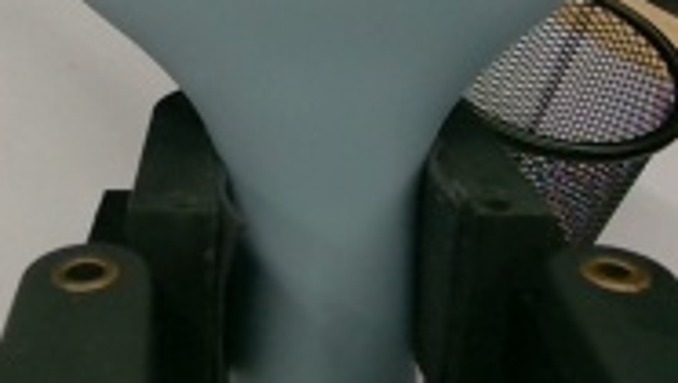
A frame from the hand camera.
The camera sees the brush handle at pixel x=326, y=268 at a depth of 90 millimeters.
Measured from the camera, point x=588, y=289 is 74 millimeters away.
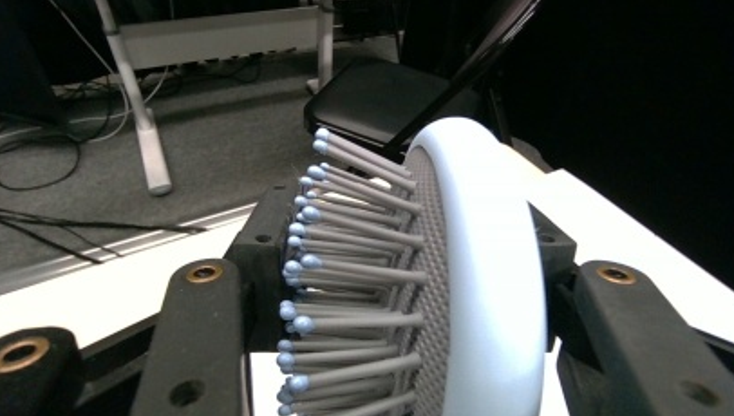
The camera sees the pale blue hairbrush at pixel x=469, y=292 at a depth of 67 millimeters.
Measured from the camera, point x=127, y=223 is 1183 millimeters away.
